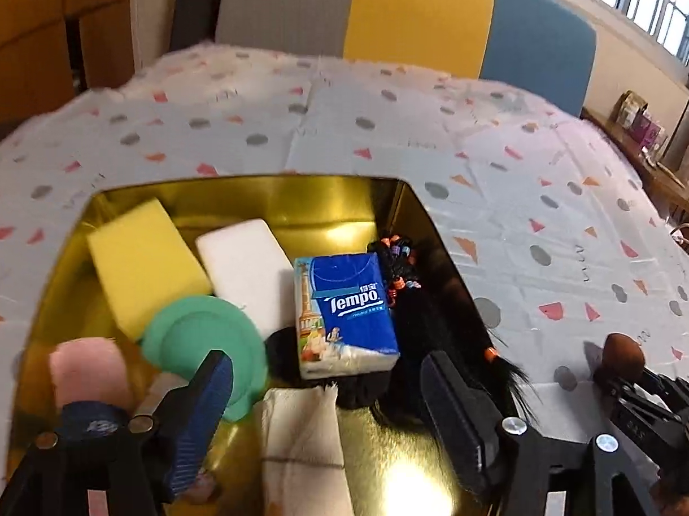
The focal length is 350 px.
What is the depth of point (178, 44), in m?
0.89
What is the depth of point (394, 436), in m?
0.19
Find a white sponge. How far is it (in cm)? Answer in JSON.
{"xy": [249, 269], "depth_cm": 23.7}
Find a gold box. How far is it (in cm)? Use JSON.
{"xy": [408, 483], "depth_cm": 17.4}
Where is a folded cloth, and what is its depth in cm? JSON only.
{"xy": [306, 466], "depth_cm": 15.3}
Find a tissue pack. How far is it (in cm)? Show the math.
Location: (345, 314)
Edges: (296, 320), (390, 311)
Apparent size = √((390 − 296)² + (320 − 311)²) = 94 px
True size ≈ 5.3 cm
Depth = focal length × true size ÷ apparent size = 350 × 5.3 ÷ 94 = 19.7 cm
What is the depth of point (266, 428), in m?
0.16
